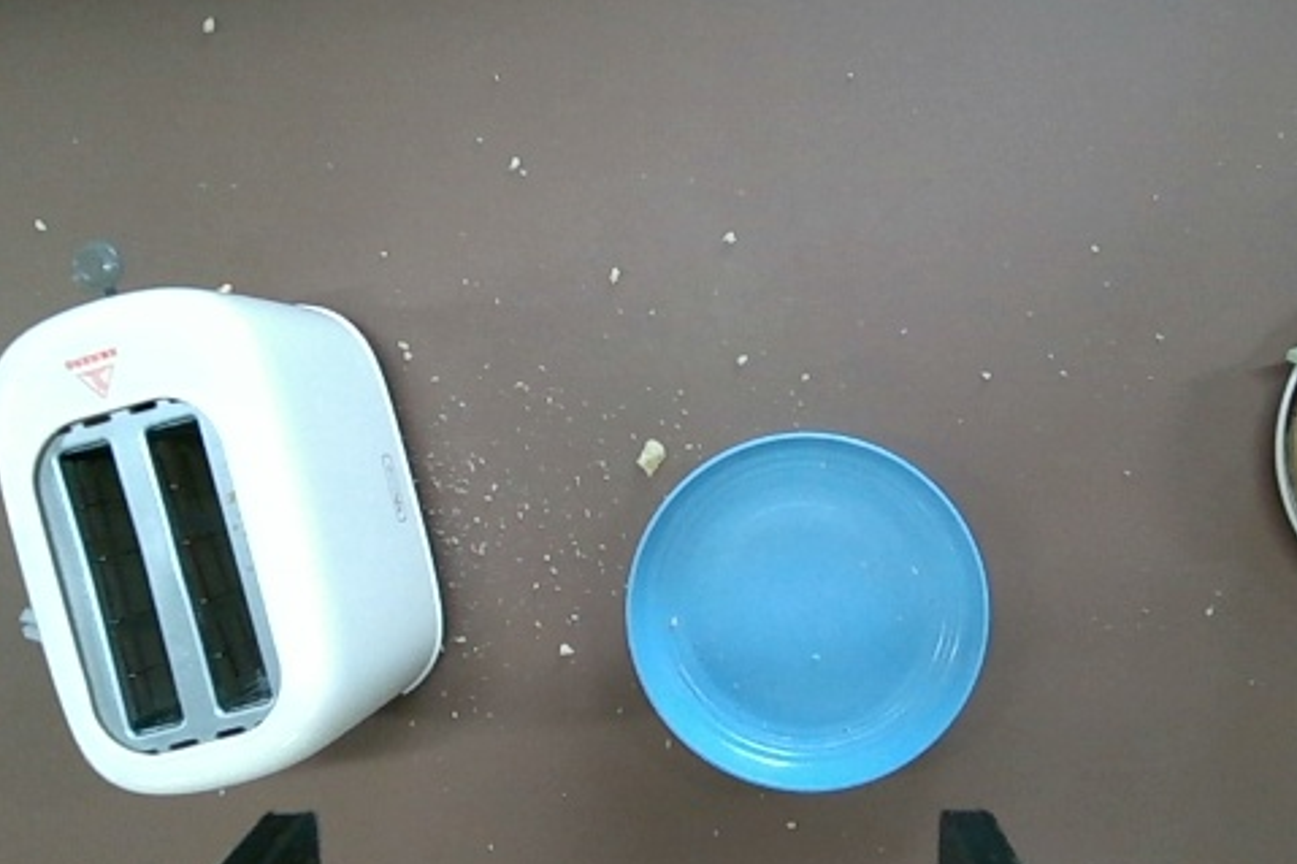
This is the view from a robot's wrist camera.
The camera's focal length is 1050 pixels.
**Any idea how wide the white toaster is in centimetres?**
18.7 centimetres

**Looking at this photo, what's the depth of the white toaster in centimetres?**
46.4 centimetres

